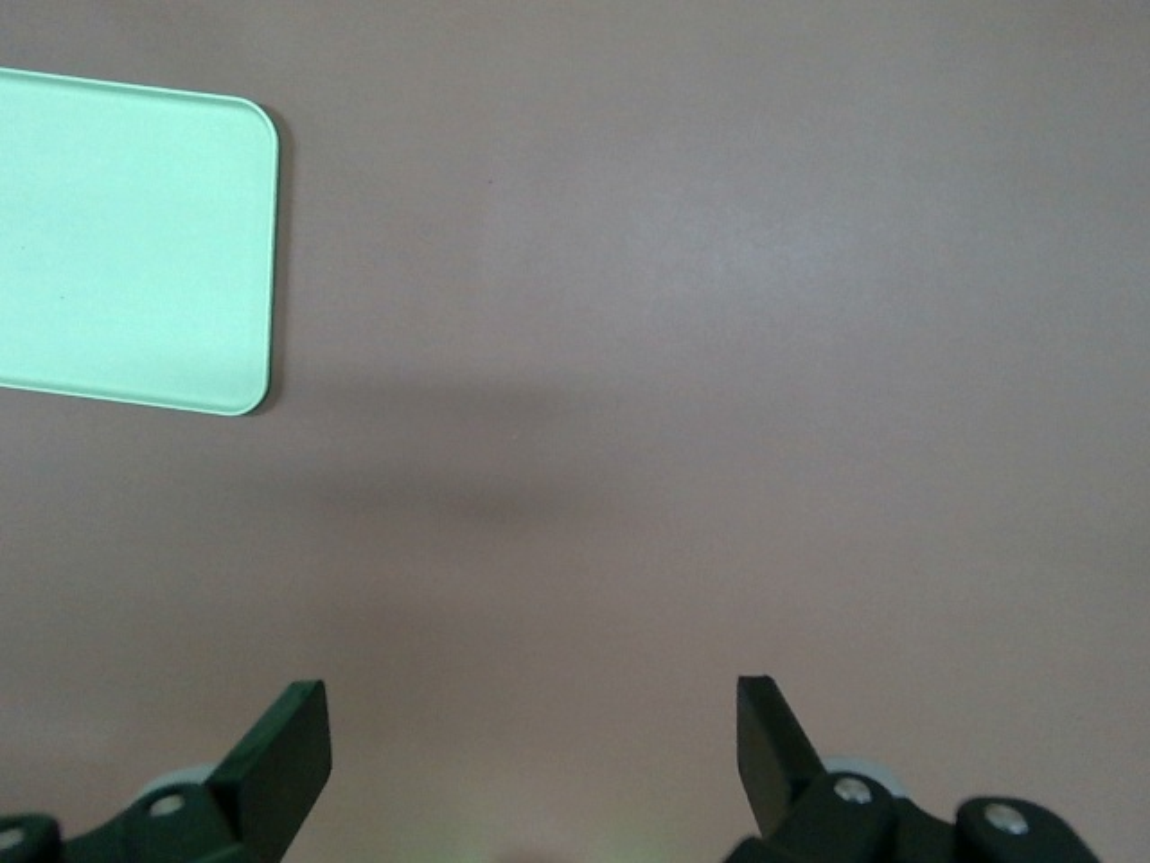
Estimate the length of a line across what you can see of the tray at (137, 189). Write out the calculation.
True size ~ 26.6 cm
Edges: (128, 401), (140, 87)
Size in pixels = sqrt((140 - 128)**2 + (401 - 87)**2) = 314 px
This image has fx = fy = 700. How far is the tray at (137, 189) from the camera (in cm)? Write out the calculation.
Distance = focal length * true size / size in pixels = 700 * 26.6 / 314 = 59.3 cm
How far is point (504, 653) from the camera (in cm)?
64.6
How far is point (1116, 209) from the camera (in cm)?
55.2
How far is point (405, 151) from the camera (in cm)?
57.3
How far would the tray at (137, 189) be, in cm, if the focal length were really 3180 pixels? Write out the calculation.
Distance = focal length * true size / size in pixels = 3180 * 26.6 / 314 = 269.4 cm
